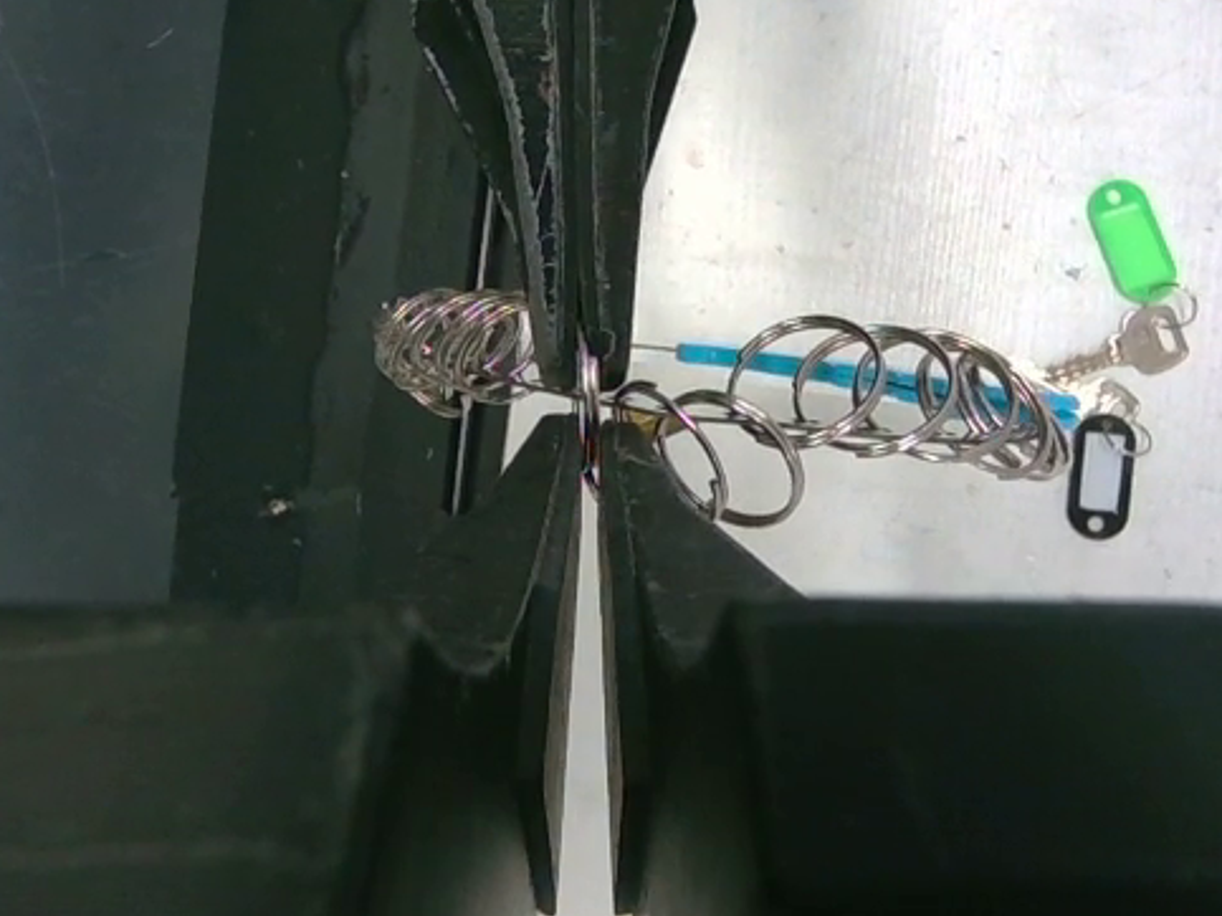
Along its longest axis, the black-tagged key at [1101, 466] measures 4.8 centimetres.
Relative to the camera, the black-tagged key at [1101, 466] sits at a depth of 38.2 centimetres.
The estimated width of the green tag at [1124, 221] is 2.2 centimetres.
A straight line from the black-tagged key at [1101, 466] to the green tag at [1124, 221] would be 9.5 centimetres long.
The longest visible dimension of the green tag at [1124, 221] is 4.9 centimetres.
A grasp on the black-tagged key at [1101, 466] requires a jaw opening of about 2.2 centimetres.
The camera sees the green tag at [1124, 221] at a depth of 38.4 centimetres.
